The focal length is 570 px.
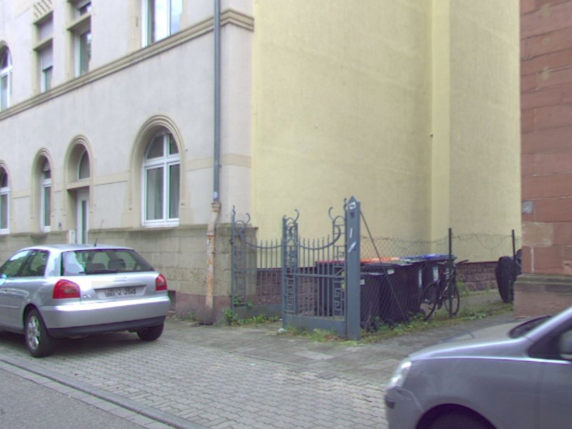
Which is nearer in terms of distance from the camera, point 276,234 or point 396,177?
point 276,234

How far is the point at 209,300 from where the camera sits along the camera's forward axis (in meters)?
10.2

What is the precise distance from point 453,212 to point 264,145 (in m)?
5.65

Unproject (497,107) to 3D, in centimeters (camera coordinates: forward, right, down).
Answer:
(1551, 591, -292)

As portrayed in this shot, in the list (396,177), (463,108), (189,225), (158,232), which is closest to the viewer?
(189,225)

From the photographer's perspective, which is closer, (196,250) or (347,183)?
(196,250)

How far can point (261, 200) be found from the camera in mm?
10497

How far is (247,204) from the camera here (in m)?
10.5

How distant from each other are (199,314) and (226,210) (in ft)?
6.28

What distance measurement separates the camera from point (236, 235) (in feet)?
33.5

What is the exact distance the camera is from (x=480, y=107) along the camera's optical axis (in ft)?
48.7

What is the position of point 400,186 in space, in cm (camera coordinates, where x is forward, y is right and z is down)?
(1327, 268, -64)

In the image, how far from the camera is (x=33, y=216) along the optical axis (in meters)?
17.0

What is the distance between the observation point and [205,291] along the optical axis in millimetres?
10541

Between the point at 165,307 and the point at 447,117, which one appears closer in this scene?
the point at 165,307

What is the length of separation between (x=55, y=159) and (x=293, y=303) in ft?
28.2

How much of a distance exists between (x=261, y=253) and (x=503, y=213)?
8.38 meters

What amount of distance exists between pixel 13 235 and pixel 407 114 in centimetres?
1194

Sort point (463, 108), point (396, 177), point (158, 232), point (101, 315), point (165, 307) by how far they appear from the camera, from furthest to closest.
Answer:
1. point (463, 108)
2. point (396, 177)
3. point (158, 232)
4. point (165, 307)
5. point (101, 315)

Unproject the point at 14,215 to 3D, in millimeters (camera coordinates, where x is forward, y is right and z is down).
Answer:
(18110, -7866, 58)

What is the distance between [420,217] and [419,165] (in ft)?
4.06

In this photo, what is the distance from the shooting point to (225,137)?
1034 centimetres

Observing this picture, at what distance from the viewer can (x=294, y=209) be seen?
11.0m
